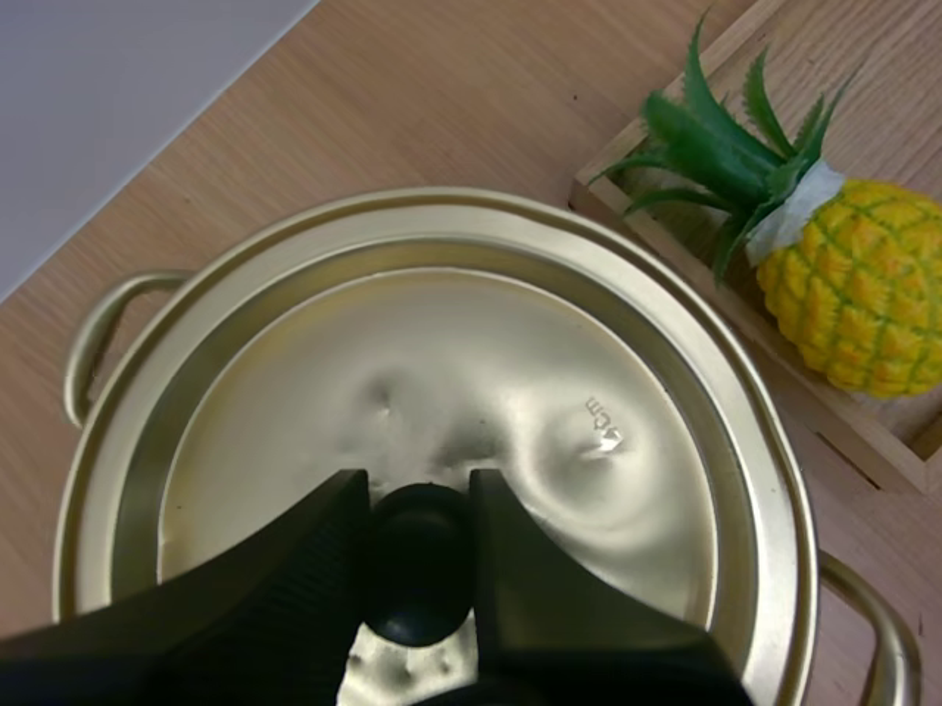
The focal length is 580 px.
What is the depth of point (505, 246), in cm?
14.1
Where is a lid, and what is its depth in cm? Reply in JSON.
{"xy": [442, 399], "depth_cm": 14.5}
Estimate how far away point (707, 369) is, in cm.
13.9
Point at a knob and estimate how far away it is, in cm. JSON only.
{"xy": [415, 567], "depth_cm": 11.3}
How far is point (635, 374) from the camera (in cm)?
14.3
